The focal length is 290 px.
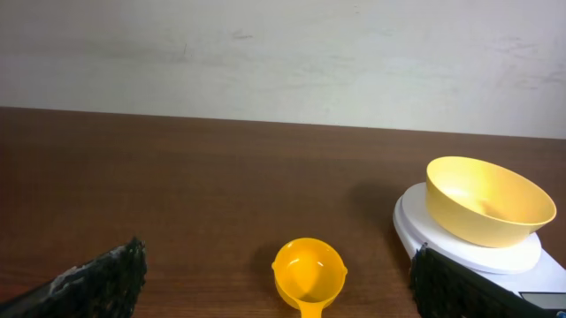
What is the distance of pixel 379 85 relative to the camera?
0.60 metres

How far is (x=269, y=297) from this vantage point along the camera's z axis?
0.878 feet

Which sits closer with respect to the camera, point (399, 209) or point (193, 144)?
point (399, 209)

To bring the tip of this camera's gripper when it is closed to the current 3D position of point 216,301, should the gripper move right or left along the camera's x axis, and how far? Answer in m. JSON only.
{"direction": "left", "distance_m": 0.060}

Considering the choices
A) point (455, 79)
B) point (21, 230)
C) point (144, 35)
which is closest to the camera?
point (21, 230)

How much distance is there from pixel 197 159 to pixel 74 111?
337 millimetres

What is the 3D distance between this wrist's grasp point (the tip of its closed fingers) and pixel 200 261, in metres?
0.23

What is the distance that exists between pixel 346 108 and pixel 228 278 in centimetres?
44.9

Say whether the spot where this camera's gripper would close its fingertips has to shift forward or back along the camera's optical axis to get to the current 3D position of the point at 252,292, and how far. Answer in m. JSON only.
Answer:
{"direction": "forward", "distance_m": 0.176}

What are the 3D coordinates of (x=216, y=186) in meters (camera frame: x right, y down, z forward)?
(-0.096, 0.039, 0.412)

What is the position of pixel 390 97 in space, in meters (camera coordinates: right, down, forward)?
(0.228, -0.132, 0.610)

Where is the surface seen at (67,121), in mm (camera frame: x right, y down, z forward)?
(-421, -74, 554)

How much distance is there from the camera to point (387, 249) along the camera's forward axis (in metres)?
0.33

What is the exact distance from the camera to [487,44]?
0.56 meters

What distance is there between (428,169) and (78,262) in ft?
1.25

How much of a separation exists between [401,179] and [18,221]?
515mm

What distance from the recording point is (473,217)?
0.27 meters

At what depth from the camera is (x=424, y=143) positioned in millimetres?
592

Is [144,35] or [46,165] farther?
[144,35]

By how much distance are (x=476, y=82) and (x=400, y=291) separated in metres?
0.52

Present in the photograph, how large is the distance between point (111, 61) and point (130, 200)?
0.33 meters

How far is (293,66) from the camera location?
0.57 m

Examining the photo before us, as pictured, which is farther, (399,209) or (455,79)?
(455,79)

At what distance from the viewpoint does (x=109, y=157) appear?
0.46 m

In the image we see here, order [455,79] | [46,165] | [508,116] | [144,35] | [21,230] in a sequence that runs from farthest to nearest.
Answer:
[508,116] → [455,79] → [144,35] → [46,165] → [21,230]

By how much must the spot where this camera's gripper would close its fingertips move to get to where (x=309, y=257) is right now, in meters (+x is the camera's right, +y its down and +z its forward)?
(0.027, 0.063, 0.188)

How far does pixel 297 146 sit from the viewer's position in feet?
1.76
